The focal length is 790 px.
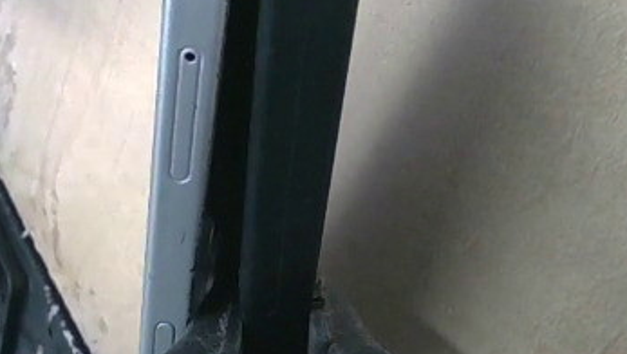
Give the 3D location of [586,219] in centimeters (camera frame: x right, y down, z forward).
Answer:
(4.7, 0.7, 13.8)

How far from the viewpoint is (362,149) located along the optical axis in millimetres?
189

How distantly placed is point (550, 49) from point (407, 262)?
0.06 meters

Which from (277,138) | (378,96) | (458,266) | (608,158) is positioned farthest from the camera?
(378,96)

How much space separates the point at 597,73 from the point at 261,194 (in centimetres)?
6.8

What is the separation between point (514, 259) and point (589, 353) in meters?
0.02

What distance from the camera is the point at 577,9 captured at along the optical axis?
0.465 feet

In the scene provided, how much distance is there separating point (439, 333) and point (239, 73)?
0.09 m

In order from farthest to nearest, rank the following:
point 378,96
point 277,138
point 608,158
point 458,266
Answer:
point 378,96 → point 458,266 → point 608,158 → point 277,138

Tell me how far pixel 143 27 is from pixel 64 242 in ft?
0.40

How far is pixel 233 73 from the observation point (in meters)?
0.10

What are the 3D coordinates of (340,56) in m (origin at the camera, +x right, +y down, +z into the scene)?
(0.003, -0.014, 0.094)

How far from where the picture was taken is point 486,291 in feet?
0.51

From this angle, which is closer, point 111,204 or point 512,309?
point 512,309

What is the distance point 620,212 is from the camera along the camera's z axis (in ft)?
0.43

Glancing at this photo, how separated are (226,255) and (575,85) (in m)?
0.07

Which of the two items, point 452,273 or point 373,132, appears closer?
point 452,273

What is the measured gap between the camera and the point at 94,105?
33.7cm

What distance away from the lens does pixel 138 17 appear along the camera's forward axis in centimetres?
30.2

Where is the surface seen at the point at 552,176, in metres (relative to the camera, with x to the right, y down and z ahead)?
(0.043, 0.000, 0.144)

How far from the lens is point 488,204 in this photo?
156mm

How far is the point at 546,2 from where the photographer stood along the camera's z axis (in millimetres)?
147

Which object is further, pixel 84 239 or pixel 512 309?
pixel 84 239
